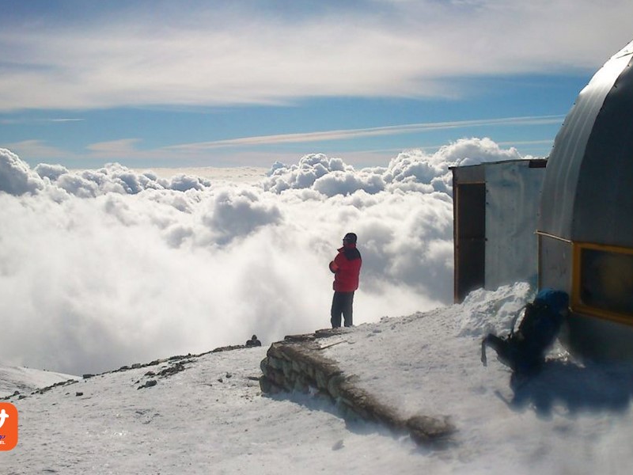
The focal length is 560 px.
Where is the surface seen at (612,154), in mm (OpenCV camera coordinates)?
(3334, -930, 6317)

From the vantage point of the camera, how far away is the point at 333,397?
767cm

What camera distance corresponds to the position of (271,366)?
9578 mm

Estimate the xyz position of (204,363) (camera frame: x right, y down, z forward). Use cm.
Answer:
(-241, 272, 1208)

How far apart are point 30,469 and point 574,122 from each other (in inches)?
325

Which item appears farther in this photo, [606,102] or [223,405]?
[223,405]

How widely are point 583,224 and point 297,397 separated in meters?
4.74

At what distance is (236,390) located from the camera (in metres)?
10.1

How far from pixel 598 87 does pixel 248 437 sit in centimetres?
648

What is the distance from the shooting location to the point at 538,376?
6.34 meters

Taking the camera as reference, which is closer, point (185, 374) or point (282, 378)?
point (282, 378)

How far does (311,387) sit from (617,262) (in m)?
4.46

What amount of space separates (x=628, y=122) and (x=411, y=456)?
14.3 feet

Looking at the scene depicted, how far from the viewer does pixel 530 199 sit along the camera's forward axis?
9203mm

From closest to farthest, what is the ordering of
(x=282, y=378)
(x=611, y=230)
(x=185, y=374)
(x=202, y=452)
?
(x=611, y=230), (x=202, y=452), (x=282, y=378), (x=185, y=374)

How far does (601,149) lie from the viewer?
6.43m

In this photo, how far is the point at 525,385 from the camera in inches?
244

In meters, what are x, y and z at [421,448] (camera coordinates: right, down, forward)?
(1.07, 2.15, 5.71)

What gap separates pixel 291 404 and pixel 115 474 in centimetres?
263

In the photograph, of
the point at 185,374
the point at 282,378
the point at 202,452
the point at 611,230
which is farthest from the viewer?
the point at 185,374

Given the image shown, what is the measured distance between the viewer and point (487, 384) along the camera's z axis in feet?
21.1

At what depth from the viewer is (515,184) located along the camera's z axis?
9453mm
